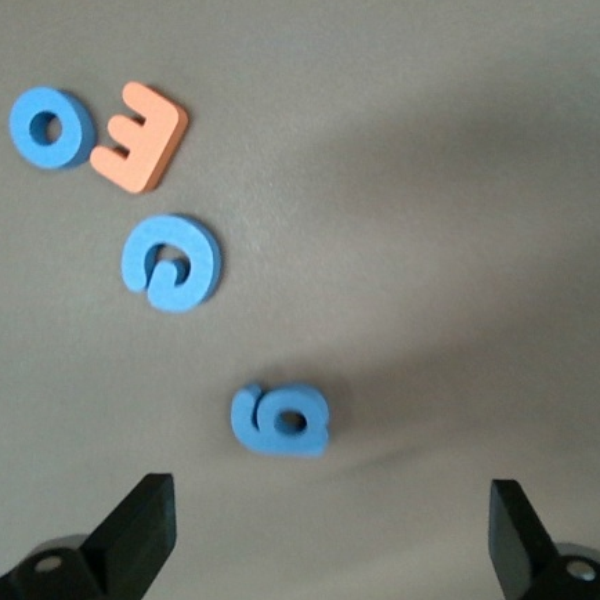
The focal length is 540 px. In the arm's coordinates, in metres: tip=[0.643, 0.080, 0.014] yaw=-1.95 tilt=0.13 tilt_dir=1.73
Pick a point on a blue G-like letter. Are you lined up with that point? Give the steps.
Blue G-like letter: pixel (170, 261)
Spot straight below the gripper: (340, 482)
Gap right in the picture ≈ -0.051 m
Gap up in the picture ≈ 0.074 m
Picture right, in the arm's axes = (cos(yaw), sin(yaw)) = (cos(-1.95), sin(-1.95)) = (-0.370, -0.929)
Picture up, in the arm's axes = (-sin(yaw), cos(yaw)) = (0.929, -0.370)
Move = gap right · picture right + gap up · picture up = -0.051 · (-0.370, -0.929) + 0.074 · (0.929, -0.370) = (0.088, 0.020) m
Goal = tip + move = (0.643, 0.080) + (0.088, 0.020) = (0.731, 0.100) m
Length of the move = √(0.088² + 0.020²) = 0.090 m
Lined up (within 0.02 m)? 0.090 ≥ 0.02, so no
